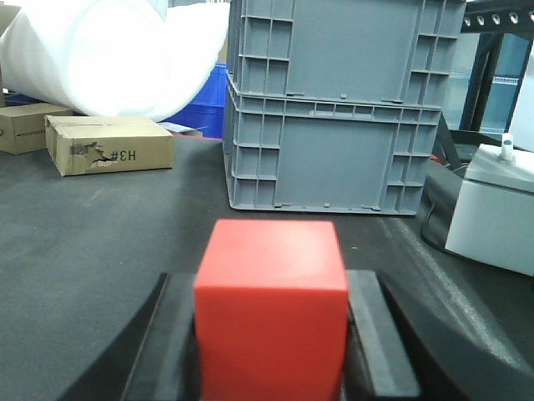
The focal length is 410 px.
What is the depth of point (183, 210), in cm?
79.6
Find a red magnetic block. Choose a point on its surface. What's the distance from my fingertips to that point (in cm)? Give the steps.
Where the fingertips would meet: at (267, 289), depth ≈ 12.0 cm
Red magnetic block: at (271, 292), depth ≈ 8.4 cm
Ahead = object depth − fingertip depth = 8.4 − 12.0 = -3.6 cm
Right of the fingertips ≈ 0.1 cm
Down from the fingertips ≈ -0.8 cm
Straight-line distance = √(ahead² + right² + down²) = √((-3.6)² + 0.1² + (-0.8)²) = 3.7 cm
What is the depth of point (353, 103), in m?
0.758
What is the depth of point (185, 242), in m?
0.672
